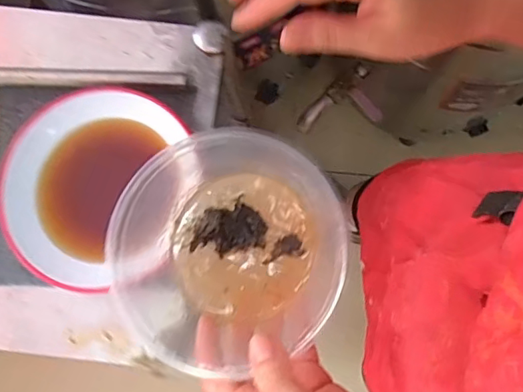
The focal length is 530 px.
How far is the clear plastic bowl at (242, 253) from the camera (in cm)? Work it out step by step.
Opposite edges: (227, 128), (227, 380)
True size ≈ 17.4 cm
Size in pixels = 380 - 128 = 252 px
Depth = focal length × true size / size in pixels = 530 × 17.4 / 252 = 36.6 cm
